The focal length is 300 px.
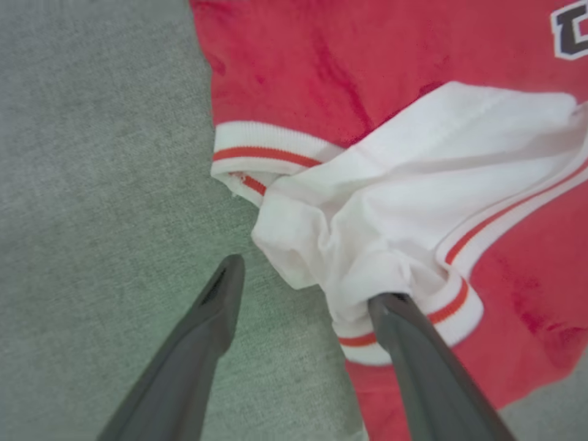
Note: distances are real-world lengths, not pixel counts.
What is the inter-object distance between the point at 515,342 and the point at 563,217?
66 millimetres

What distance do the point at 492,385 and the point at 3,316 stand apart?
0.244 meters

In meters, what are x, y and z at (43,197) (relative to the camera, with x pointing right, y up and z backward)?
(-0.122, 0.011, -0.148)

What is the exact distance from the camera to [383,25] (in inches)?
5.11

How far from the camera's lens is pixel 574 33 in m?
0.133

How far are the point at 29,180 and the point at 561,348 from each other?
27.9 centimetres

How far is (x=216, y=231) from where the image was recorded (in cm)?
14.6

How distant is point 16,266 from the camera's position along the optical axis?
0.150 meters

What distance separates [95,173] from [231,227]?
71 mm

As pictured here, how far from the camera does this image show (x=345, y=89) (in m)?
0.127

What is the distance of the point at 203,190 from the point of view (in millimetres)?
146

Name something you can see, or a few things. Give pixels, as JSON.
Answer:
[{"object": "bunched white sleeve", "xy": [407, 202]}]

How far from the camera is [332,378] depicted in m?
0.153

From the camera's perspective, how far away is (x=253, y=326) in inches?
5.89

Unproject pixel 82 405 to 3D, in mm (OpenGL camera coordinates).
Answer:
(-106, -93, -153)
